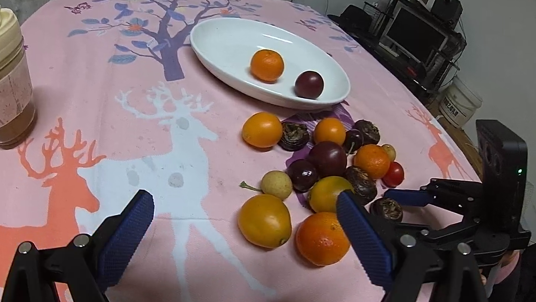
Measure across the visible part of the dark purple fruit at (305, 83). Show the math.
Actual size ≈ 3.8 cm
Edge pixels: (295, 81), (323, 88)
Size in the image = √((323 - 295)² + (88 - 81)²) = 29 px
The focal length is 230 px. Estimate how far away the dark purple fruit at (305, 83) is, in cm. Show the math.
Distance from the camera = focal length · actual size / size in the image = 230 · 3.8 / 29 = 30.1 cm
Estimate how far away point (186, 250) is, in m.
0.141
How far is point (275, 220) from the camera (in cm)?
14.5
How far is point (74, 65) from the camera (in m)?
0.238
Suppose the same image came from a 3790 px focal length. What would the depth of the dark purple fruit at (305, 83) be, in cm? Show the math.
Distance from the camera = focal length · actual size / size in the image = 3790 · 3.8 / 29 = 496.6 cm
